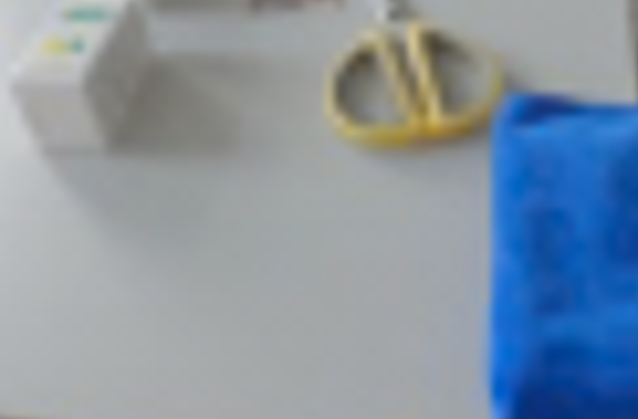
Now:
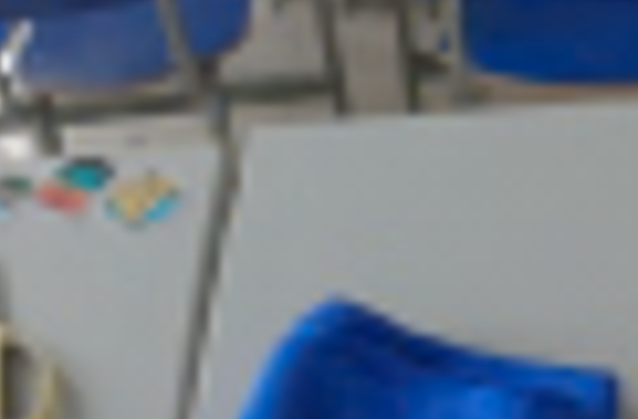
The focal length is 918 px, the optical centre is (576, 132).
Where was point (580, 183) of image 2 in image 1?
out of view
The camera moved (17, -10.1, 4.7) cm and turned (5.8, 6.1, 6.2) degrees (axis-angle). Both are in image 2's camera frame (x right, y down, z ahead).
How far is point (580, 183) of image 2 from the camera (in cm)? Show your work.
Same point in image 1: out of view, so can't triangulate
Depth ≈ 52.1 cm
